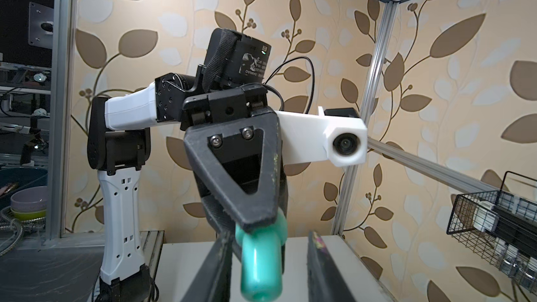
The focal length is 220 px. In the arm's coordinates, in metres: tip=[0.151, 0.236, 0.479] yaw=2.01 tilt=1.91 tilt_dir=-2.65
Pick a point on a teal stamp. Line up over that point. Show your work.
Teal stamp: at (260, 267)
Spot straight below the gripper: (269, 256)
Error right in the picture ≈ -0.004 m
Error up in the picture ≈ -0.003 m
Picture right, in the arm's axes = (cos(yaw), sin(yaw)) = (cos(2.01), sin(2.01)) = (-0.425, 0.905)
Picture up, in the arm's axes = (-sin(yaw), cos(yaw)) = (-0.905, -0.425)
Move = error right × picture right + error up × picture up = -0.004 × (-0.425, 0.905) + (-0.003) × (-0.905, -0.425) = (0.004, -0.002) m
Goal = tip + move = (0.151, 0.236) + (0.004, -0.002) = (0.155, 0.234) m
Distance to move = √(0.004² + (-0.002)²) = 0.004 m
Lined up before the move (within 0.02 m)? 0.004 < 0.02, so yes
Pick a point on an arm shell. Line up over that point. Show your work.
Arm shell: at (120, 200)
Spot straight below the gripper: (269, 256)
Error right in the picture ≈ -0.272 m
Error up in the picture ≈ 0.309 m
Picture right, in the arm's axes = (cos(yaw), sin(yaw)) = (cos(2.01), sin(2.01)) = (-0.425, 0.905)
Picture up, in the arm's axes = (-sin(yaw), cos(yaw)) = (-0.905, -0.425)
Move = error right × picture right + error up × picture up = -0.272 × (-0.425, 0.905) + 0.309 × (-0.905, -0.425) = (-0.164, -0.377) m
Goal = tip + move = (0.151, 0.236) + (-0.164, -0.377) = (-0.013, -0.141) m
Distance to move = √((-0.164)² + (-0.377)²) = 0.411 m
Lined up before the move (within 0.02 m)? 0.411 ≥ 0.02, so no
